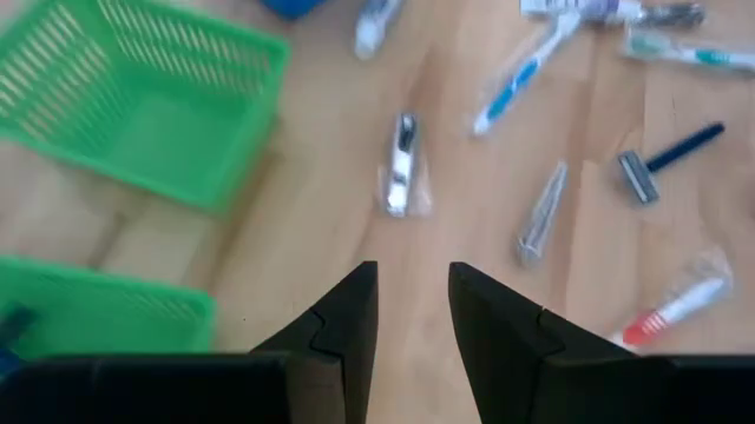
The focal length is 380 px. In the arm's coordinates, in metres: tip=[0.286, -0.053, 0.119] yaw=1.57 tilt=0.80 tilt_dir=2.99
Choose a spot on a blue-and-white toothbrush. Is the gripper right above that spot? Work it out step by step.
Blue-and-white toothbrush: at (568, 22)
Spot straight below the gripper: (366, 340)
Offset right in the picture ≈ 0.166 m
Offset up in the picture ≈ 0.258 m
Picture right, in the arm's axes = (cos(yaw), sin(yaw)) = (cos(1.57), sin(1.57)) = (0.001, 1.000)
Picture up, in the arm's axes = (-sin(yaw), cos(yaw)) = (-1.000, 0.001)
Move = offset right × picture right + offset up × picture up = 0.166 × (0.001, 1.000) + 0.258 × (-1.000, 0.001) = (-0.258, 0.166) m
Target = tip + move = (0.286, -0.053) + (-0.258, 0.166) = (0.028, 0.113) m
Length of the move = √((-0.258)² + 0.166²) = 0.307 m
Lined up (within 0.02 m)? 0.307 ≥ 0.02, so no
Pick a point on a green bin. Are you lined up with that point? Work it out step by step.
Green bin: at (139, 83)
Spot straight below the gripper: (366, 340)
Offset right in the picture ≈ -0.164 m
Offset up in the picture ≈ 0.170 m
Picture right, in the arm's axes = (cos(yaw), sin(yaw)) = (cos(1.57), sin(1.57)) = (0.001, 1.000)
Picture up, in the arm's axes = (-sin(yaw), cos(yaw)) = (-1.000, 0.001)
Move = offset right × picture right + offset up × picture up = -0.164 × (0.001, 1.000) + 0.170 × (-1.000, 0.001) = (-0.170, -0.164) m
Target = tip + move = (0.286, -0.053) + (-0.170, -0.164) = (0.116, -0.217) m
Length of the move = √((-0.170)² + (-0.164)²) = 0.236 m
Lined up (within 0.02 m)? 0.236 ≥ 0.02, so no
